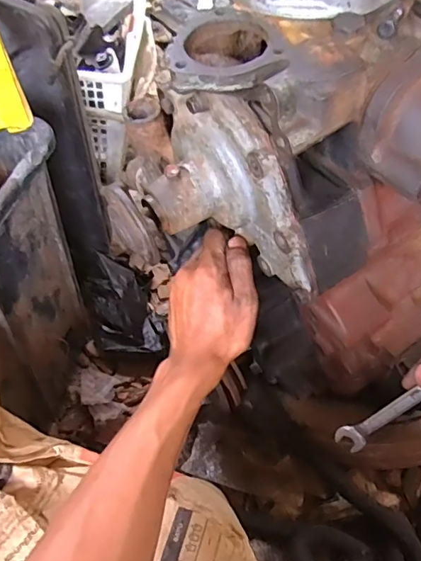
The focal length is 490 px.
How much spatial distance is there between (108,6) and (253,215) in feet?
3.024

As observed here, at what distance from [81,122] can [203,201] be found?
1.481 feet

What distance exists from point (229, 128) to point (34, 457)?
342mm

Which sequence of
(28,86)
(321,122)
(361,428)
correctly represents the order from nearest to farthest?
(321,122) < (361,428) < (28,86)

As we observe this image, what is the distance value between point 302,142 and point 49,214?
395 mm

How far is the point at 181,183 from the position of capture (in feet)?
1.247

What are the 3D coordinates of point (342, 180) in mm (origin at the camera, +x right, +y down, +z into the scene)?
(101, -75, 383)

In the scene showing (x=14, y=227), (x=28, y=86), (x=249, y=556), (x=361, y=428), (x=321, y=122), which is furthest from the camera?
(x=28, y=86)

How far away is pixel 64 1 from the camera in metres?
1.131

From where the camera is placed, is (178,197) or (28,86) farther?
(28,86)

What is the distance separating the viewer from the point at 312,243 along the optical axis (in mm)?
371

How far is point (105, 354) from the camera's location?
0.817 metres

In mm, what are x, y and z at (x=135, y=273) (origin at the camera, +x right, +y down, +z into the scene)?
(-129, -10, 877)

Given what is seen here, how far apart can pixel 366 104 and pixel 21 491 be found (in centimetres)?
43.2

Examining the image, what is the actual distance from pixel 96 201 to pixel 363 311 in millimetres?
467

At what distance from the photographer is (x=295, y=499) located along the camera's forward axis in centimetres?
63.0

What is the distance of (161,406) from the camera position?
352 mm

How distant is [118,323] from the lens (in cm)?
80.2

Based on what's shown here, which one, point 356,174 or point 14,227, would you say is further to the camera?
point 14,227

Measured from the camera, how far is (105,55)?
0.977 metres

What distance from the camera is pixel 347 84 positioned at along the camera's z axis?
0.312 metres

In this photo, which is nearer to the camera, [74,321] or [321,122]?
[321,122]

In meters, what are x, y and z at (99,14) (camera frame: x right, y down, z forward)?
(-0.226, -0.540, 1.103)
